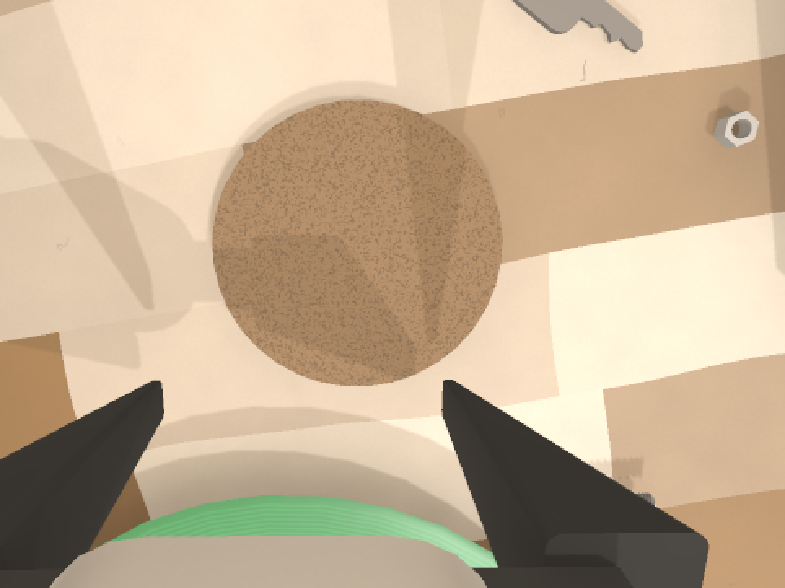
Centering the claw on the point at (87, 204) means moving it 8cm left and 6cm up.
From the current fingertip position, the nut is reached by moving 14cm right, 9cm up and 2cm forward.
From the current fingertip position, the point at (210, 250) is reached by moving 3cm left, 4cm up and 2cm forward.
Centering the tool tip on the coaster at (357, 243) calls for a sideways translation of 2cm right.
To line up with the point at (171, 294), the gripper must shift left.
